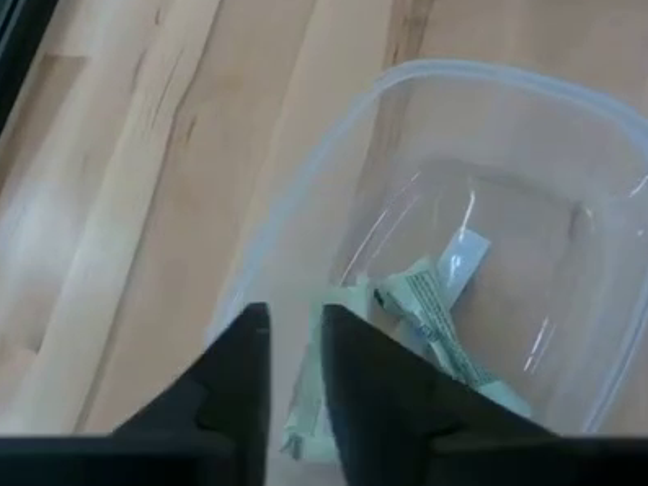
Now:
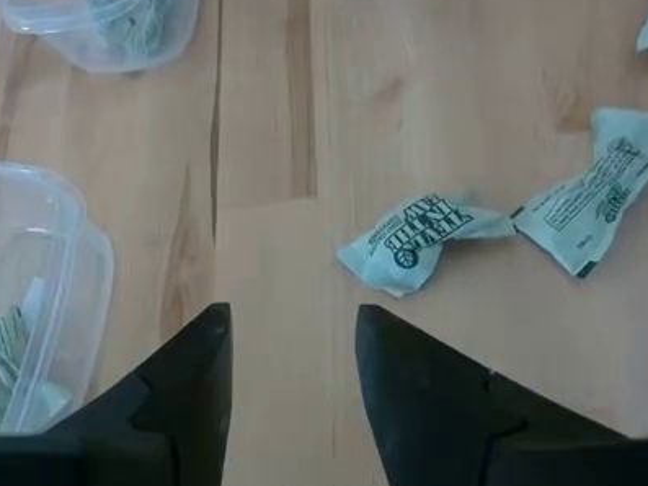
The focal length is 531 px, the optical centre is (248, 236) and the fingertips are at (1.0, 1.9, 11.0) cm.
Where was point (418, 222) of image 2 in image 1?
out of view
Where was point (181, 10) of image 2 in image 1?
out of view
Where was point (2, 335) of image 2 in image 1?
[435, 298]
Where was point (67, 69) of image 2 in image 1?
out of view
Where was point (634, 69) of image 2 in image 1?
out of view
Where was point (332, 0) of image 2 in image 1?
out of view
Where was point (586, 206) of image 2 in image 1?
out of view
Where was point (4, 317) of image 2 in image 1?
[428, 271]
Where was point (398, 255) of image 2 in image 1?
out of view
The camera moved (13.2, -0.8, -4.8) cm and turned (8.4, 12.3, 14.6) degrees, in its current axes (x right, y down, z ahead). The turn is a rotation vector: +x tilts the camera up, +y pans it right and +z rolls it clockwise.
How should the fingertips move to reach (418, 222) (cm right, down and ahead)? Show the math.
Match in image 1: out of view, so can't triangulate
Depth by eye ≈ 17.9 cm
Right of the camera = (x − centre x) × depth ÷ focal length = (418 − 248) × 17.9 ÷ 531 = 5.7 cm
Down from the camera = (y − centre y) × depth ÷ focal length = (222 − 236) × 17.9 ÷ 531 = -0.5 cm
Offset = (right, down, depth) − fingertips = (5.7, -0.5, 17.9) − (1.0, 1.9, 11.0) = (4.7, -2.4, 6.9) cm
Between the fingers? no
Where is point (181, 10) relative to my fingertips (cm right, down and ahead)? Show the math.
Match in image 1: out of view, so can't triangulate
Depth by eye ≈ 24.5 cm
Right of the camera = (x − centre x) × depth ÷ focal length = (181 − 248) × 24.5 ÷ 531 = -3.1 cm
Down from the camera = (y − centre y) × depth ÷ focal length = (10 − 236) × 24.5 ÷ 531 = -10.4 cm
Offset = (right, down, depth) − fingertips = (-3.1, -10.4, 24.5) − (1.0, 1.9, 11.0) = (-4.1, -12.3, 13.5) cm
Between the fingers? no
